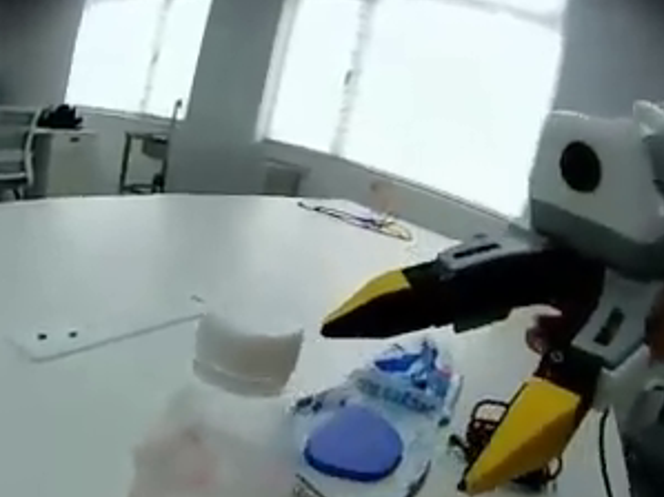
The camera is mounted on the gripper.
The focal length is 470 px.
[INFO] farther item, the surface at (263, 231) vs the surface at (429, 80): The surface at (429, 80).
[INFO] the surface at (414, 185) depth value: 2634 millimetres.
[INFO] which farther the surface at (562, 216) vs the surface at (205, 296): The surface at (205, 296).
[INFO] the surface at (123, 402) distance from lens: 336 millimetres.
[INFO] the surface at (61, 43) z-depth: 3893 millimetres.
